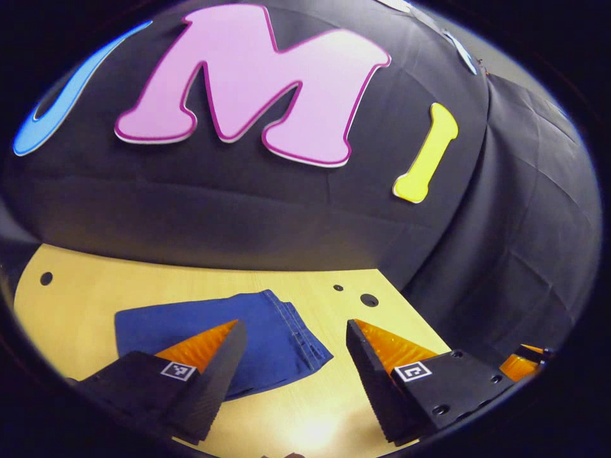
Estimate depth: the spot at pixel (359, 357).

About 9.4 centimetres

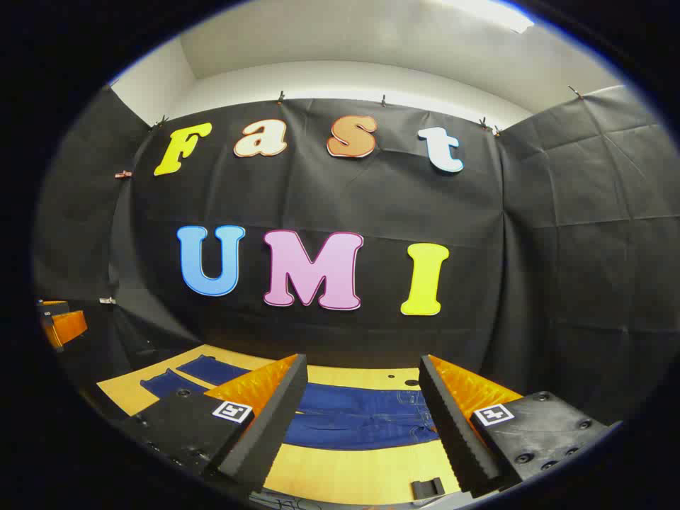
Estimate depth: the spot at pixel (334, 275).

About 77.6 centimetres

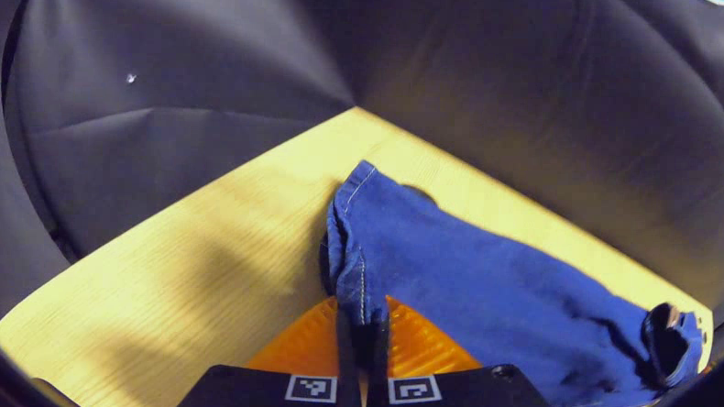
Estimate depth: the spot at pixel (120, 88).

About 25.6 centimetres

